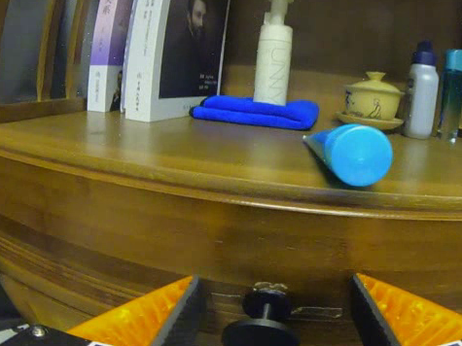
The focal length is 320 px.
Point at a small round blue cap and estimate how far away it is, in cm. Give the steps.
Position in the image: (358, 155)
Opposite edges: (328, 165), (390, 147)
Apparent size = √((390 - 328)² + (165 - 147)²) = 65 px
Real size ≈ 3.2 cm
Distance from the camera = focal length × real size / apparent size = 320 × 3.2 / 65 = 15.8 cm
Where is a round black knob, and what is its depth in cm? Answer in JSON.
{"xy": [258, 336], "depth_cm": 11.3}
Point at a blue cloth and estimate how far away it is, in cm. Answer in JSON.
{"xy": [224, 108], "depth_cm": 35.4}
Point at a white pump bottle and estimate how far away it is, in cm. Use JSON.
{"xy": [275, 33], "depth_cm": 37.8}
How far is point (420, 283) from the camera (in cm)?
14.4
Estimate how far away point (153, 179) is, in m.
0.152
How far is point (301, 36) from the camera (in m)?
0.477
